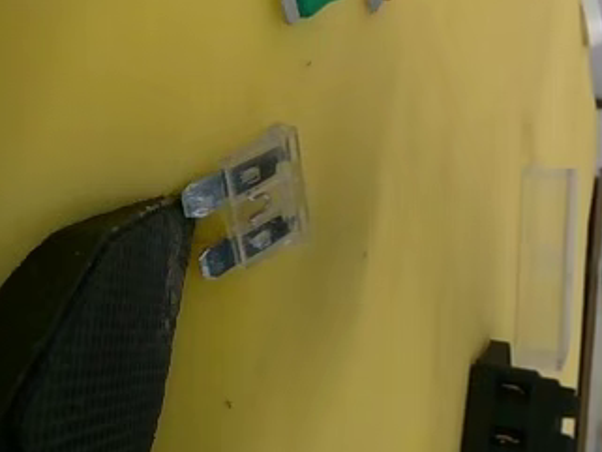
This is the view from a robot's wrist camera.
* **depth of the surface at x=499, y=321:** 30.6 centimeters
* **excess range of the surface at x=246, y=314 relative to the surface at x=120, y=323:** 3.9 centimeters
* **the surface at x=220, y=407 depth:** 10.6 centimeters
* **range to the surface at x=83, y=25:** 8.0 centimeters
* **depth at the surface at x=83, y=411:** 6.7 centimeters
